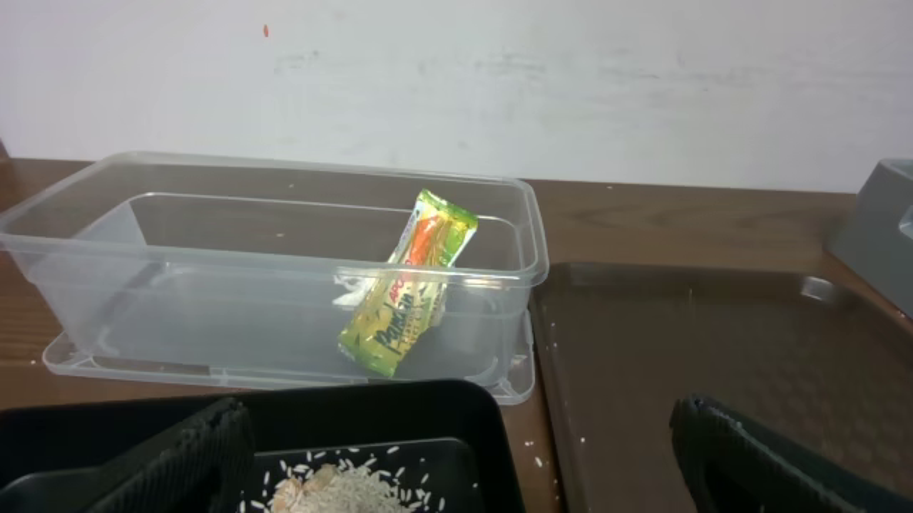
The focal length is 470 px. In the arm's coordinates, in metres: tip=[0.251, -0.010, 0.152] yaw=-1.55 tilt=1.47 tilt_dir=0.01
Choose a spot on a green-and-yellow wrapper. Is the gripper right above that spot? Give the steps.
Green-and-yellow wrapper: at (411, 285)
Going straight down, the gripper lands: below the picture
Error right in the picture: about -0.021 m
Error up in the picture: about 0.149 m
Picture right, in the arm's axes = (cos(yaw), sin(yaw)) = (cos(-1.55), sin(-1.55)) = (0.021, -1.000)
Picture up, in the arm's axes = (-sin(yaw), cos(yaw)) = (1.000, 0.021)
Move = error right * picture right + error up * picture up = -0.021 * (0.021, -1.000) + 0.149 * (1.000, 0.021) = (0.149, 0.024) m
New position = tip + move = (0.251, -0.010) + (0.149, 0.024) = (0.400, 0.014) m
Distance to move = sqrt(0.149^2 + 0.024^2) = 0.151 m
Lined up (within 0.02 m)? 0.151 >= 0.02, so no
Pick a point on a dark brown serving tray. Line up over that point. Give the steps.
Dark brown serving tray: at (684, 355)
Going straight down, the gripper lands: below the picture
Error right in the picture: about 0.181 m
Error up in the picture: about 0.193 m
Picture right, in the arm's axes = (cos(yaw), sin(yaw)) = (cos(-1.55), sin(-1.55)) = (0.021, -1.000)
Picture up, in the arm's axes = (-sin(yaw), cos(yaw)) = (1.000, 0.021)
Move = error right * picture right + error up * picture up = 0.181 * (0.021, -1.000) + 0.193 * (1.000, 0.021) = (0.197, -0.177) m
New position = tip + move = (0.251, -0.010) + (0.197, -0.177) = (0.448, -0.187) m
Distance to move = sqrt(0.197^2 + (-0.177)^2) = 0.265 m
Already lined up (within 0.02 m)? 0.265 >= 0.02, so no
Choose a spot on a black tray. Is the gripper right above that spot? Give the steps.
Black tray: at (427, 413)
Going straight down, the gripper lands: below the picture
Error right in the picture: about -0.008 m
Error up in the picture: about 0.117 m
Picture right, in the arm's axes = (cos(yaw), sin(yaw)) = (cos(-1.55), sin(-1.55)) = (0.021, -1.000)
Picture up, in the arm's axes = (-sin(yaw), cos(yaw)) = (1.000, 0.021)
Move = error right * picture right + error up * picture up = -0.008 * (0.021, -1.000) + 0.117 * (1.000, 0.021) = (0.117, 0.010) m
New position = tip + move = (0.251, -0.010) + (0.117, 0.010) = (0.368, 0.000) m
Distance to move = sqrt(0.117^2 + 0.010^2) = 0.117 m
Lined up (within 0.02 m)? 0.117 >= 0.02, so no
